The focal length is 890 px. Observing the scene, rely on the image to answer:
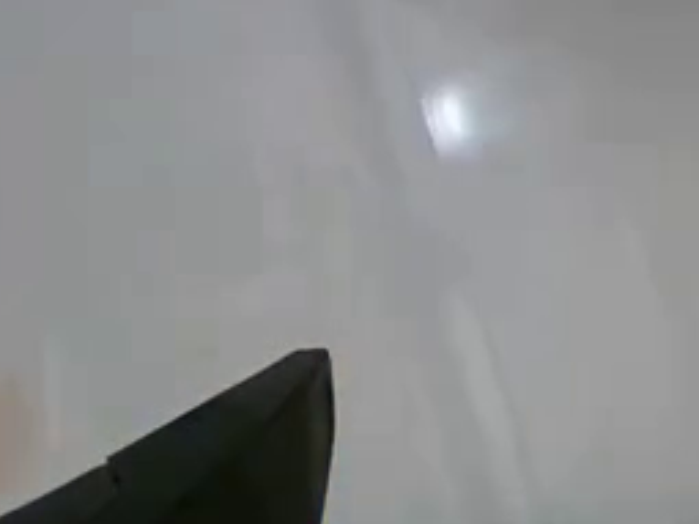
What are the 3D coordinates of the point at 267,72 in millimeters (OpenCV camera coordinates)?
(-34, -81, 388)

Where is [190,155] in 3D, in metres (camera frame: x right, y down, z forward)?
(-0.066, -0.046, 0.392)

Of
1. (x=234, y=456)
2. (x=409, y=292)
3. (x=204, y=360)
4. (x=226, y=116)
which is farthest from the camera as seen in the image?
(x=226, y=116)

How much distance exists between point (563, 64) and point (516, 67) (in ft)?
0.060

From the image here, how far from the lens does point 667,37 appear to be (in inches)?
12.29

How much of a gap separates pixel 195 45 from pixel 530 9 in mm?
155

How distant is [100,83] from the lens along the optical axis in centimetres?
42.9

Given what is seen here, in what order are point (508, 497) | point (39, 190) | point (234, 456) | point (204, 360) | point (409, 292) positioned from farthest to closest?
point (39, 190) → point (204, 360) → point (409, 292) → point (508, 497) → point (234, 456)

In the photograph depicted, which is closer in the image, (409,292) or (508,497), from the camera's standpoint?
(508,497)

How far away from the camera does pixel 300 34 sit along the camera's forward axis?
387 millimetres

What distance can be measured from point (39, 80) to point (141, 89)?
0.200ft

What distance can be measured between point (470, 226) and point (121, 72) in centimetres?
19.2

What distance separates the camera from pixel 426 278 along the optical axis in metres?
0.327

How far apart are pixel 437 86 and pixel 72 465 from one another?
0.207 metres

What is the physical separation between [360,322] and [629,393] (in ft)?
0.338

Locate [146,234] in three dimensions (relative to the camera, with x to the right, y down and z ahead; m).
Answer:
(-0.083, -0.012, 0.390)

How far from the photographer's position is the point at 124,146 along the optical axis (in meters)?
0.410

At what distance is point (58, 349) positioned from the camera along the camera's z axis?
391mm

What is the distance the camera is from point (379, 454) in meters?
0.315

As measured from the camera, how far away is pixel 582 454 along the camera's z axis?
11.17 inches

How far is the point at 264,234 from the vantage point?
0.364 m

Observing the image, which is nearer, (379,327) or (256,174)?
(379,327)

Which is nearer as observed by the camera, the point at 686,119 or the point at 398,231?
the point at 686,119
